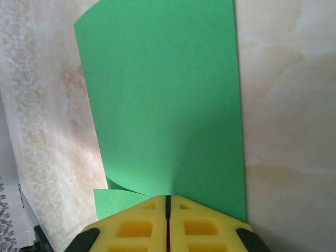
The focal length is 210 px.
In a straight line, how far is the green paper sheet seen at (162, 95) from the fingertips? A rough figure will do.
5 cm

